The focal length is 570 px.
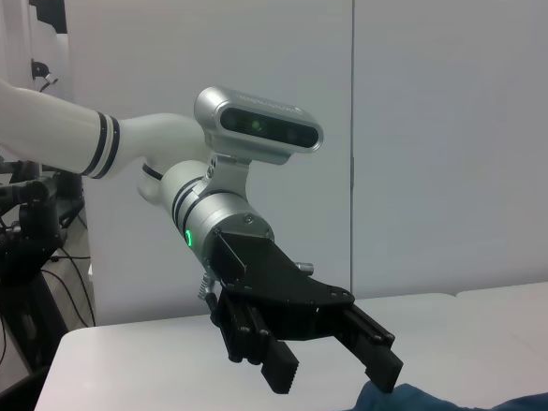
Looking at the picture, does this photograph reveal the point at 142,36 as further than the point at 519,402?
Yes

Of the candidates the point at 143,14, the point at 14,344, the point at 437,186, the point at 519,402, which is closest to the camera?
the point at 519,402

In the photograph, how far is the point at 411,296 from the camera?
0.886m

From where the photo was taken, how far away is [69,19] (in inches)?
28.86

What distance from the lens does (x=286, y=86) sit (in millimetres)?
810

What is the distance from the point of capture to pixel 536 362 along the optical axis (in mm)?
667

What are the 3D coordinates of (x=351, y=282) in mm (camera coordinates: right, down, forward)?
(123, 122, 900)

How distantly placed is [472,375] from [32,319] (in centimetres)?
146.5

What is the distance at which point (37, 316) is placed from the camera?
1731 mm

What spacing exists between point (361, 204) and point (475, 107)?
22.7 centimetres

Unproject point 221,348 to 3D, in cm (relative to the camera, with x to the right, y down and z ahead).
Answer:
(-6.8, 18.5, 73.0)

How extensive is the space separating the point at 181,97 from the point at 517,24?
0.506 meters

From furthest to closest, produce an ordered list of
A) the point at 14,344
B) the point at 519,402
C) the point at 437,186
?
the point at 14,344, the point at 437,186, the point at 519,402

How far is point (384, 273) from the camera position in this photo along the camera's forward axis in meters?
0.907

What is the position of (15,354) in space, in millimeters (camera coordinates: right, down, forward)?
(-765, 442, 1690)

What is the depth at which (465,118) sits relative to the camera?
87.3 cm

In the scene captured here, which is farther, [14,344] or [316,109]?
[14,344]

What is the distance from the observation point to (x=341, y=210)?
873mm

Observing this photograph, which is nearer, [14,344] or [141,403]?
[141,403]

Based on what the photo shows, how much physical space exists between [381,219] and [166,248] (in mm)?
334

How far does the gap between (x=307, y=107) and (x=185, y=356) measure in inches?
15.16

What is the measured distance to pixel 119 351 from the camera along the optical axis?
73.0 centimetres

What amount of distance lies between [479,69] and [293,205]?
0.343m
